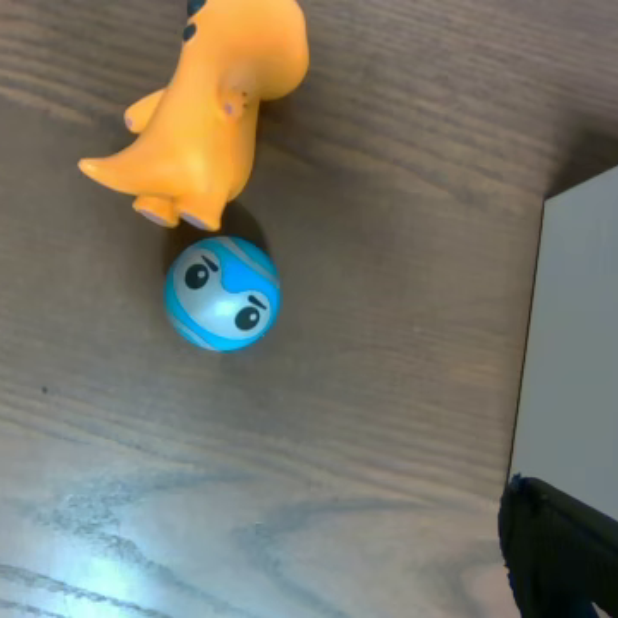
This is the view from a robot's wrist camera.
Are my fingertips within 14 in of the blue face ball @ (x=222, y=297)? Yes
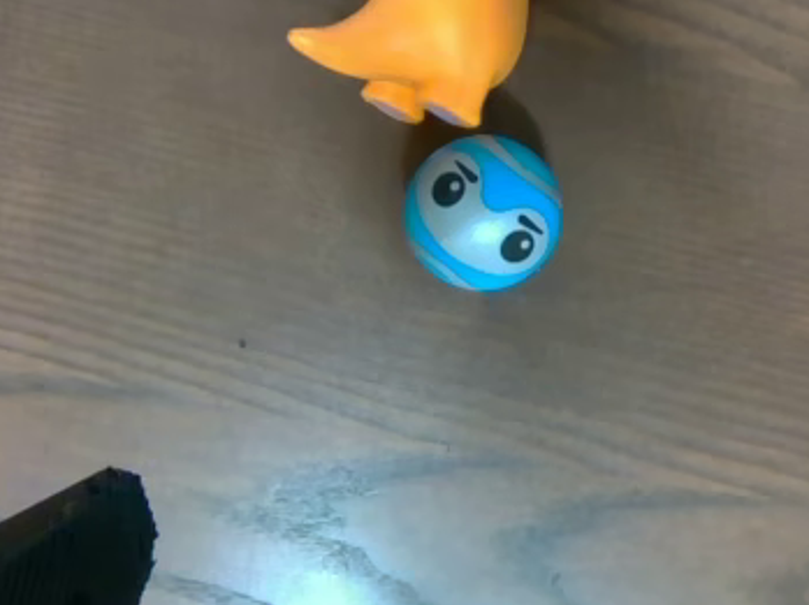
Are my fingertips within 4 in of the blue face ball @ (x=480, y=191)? No
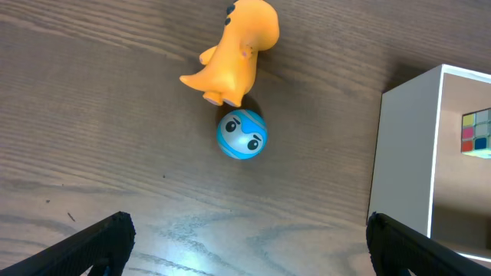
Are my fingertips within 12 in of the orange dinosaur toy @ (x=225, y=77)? Yes
